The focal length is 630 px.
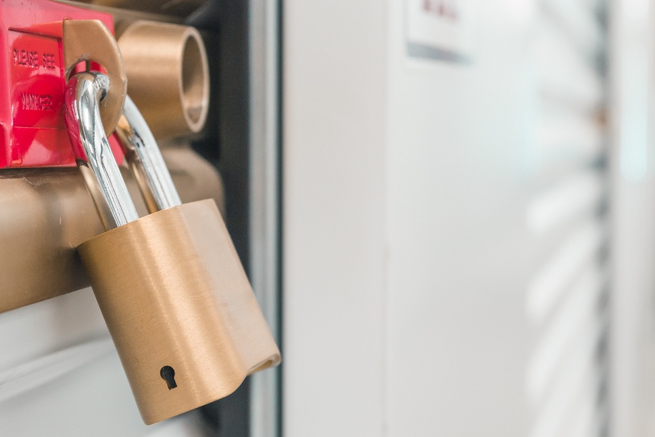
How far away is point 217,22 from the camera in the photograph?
394 millimetres

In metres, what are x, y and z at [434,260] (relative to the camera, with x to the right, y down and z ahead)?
(0.08, 0.03, 0.48)

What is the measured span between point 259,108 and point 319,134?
0.04 meters

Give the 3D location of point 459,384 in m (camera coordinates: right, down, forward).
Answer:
(0.11, 0.14, 0.55)

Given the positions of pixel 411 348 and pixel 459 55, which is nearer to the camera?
pixel 411 348

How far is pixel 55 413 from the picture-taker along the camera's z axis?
0.31 m

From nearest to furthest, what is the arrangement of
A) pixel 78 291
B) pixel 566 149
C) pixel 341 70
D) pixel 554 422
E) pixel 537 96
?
pixel 78 291 → pixel 341 70 → pixel 537 96 → pixel 554 422 → pixel 566 149

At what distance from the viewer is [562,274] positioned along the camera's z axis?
134cm

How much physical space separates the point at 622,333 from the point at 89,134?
6.15ft

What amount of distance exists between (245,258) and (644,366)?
7.92ft

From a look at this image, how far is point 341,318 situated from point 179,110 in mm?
167

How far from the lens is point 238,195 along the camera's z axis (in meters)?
0.40

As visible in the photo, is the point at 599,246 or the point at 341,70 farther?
the point at 599,246

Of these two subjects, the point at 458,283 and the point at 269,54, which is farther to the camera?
the point at 458,283

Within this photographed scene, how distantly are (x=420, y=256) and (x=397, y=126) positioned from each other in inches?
4.0

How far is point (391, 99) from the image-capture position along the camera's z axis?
0.40 metres

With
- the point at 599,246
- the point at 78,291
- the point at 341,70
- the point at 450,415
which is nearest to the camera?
the point at 78,291

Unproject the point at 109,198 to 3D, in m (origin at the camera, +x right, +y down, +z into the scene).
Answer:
(-0.09, -0.01, 0.27)

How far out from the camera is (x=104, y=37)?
269 millimetres

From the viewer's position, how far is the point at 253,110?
0.39 m

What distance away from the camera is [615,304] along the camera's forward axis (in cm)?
185

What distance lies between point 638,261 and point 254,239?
1.99 m

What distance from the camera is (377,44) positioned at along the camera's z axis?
15.2 inches
